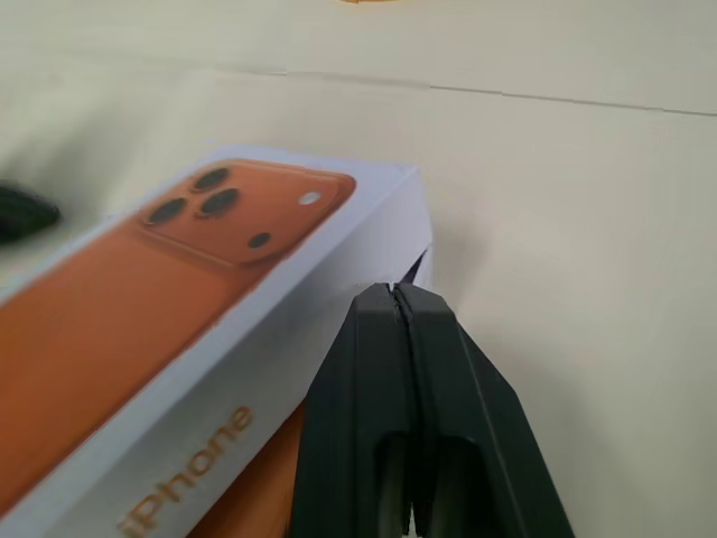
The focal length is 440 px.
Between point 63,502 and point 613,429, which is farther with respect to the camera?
point 613,429

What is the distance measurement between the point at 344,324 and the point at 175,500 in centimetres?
4.3

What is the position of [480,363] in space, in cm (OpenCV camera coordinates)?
(1.9, 1.5, 6.8)

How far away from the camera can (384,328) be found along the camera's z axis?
7.2cm

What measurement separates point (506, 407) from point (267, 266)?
0.189 ft

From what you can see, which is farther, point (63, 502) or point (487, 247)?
point (487, 247)

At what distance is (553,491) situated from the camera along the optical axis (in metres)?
0.06

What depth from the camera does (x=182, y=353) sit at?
0.274ft

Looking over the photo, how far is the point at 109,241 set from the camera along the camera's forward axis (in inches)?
5.09

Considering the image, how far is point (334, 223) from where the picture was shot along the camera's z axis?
0.10m

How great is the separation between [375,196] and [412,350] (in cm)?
4.7

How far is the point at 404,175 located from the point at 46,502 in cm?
9.5

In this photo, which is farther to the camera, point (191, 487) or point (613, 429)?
point (613, 429)

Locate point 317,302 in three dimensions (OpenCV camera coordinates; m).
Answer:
(-0.008, 0.007, 0.094)

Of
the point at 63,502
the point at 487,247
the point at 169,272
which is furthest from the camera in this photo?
the point at 487,247

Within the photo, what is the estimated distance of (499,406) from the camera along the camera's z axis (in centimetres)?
6.2

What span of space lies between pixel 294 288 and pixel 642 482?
0.09 metres

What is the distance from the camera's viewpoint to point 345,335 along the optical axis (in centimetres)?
7.3

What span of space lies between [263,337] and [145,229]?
6.6cm

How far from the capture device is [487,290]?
0.473 ft

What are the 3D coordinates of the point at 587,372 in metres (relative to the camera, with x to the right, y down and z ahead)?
(0.064, 0.029, 0.120)

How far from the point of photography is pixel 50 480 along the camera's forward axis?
7.0 cm

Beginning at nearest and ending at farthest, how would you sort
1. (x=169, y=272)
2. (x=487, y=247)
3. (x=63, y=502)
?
1. (x=63, y=502)
2. (x=169, y=272)
3. (x=487, y=247)
